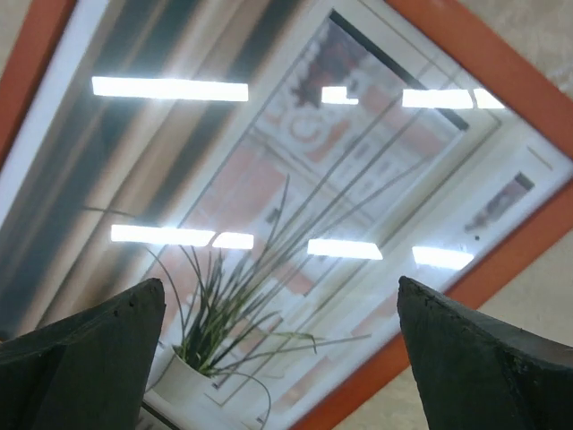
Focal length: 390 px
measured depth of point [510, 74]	211 millimeters.
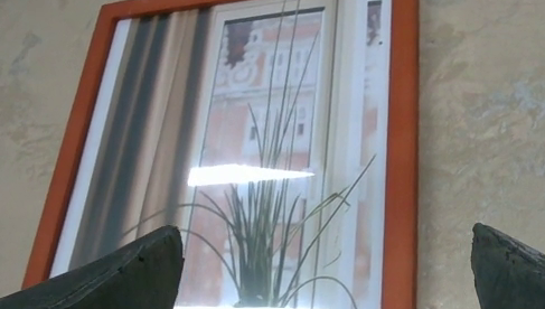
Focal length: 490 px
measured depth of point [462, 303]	304 millimeters.
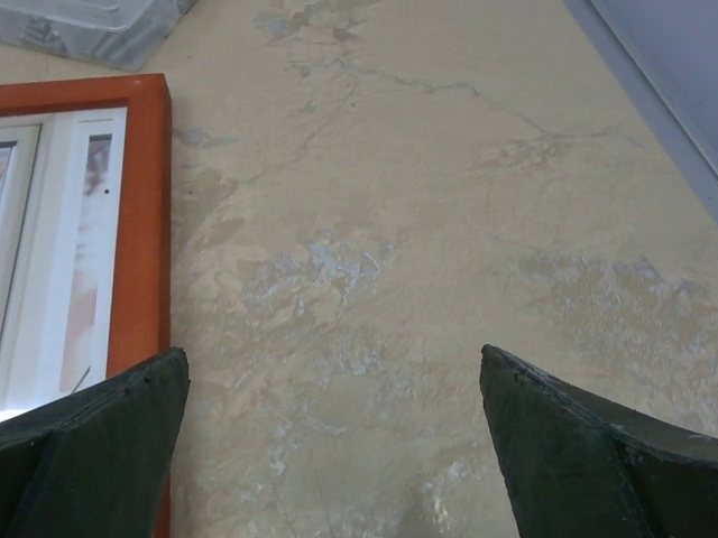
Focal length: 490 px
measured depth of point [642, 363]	229 millimeters.
